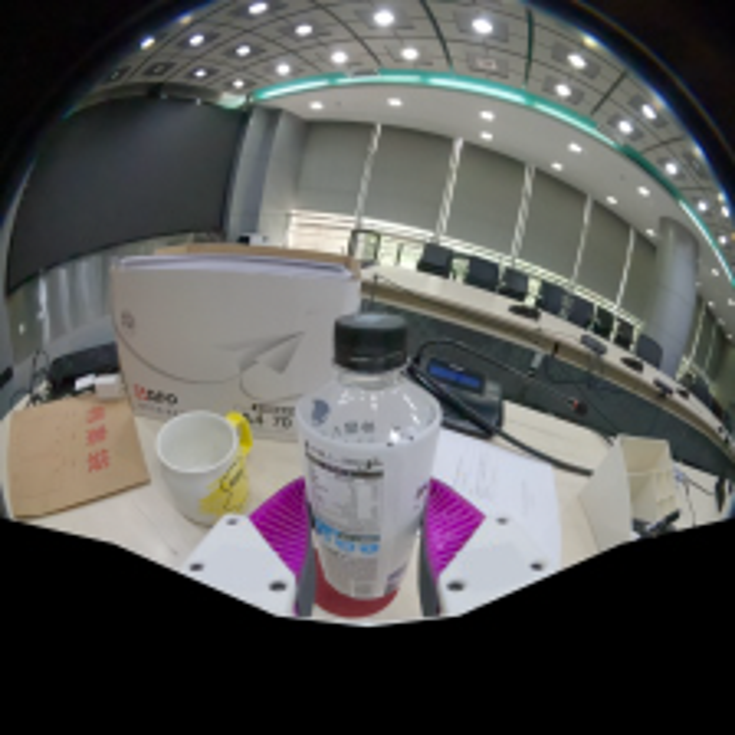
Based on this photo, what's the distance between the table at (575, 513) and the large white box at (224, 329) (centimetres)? 52.7 centimetres
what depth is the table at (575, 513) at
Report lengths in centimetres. 29.5 centimetres
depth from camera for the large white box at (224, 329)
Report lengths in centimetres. 27.1 centimetres
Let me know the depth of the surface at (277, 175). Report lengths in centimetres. 372.9 centimetres
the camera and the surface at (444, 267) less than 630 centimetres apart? yes
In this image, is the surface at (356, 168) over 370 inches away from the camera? no
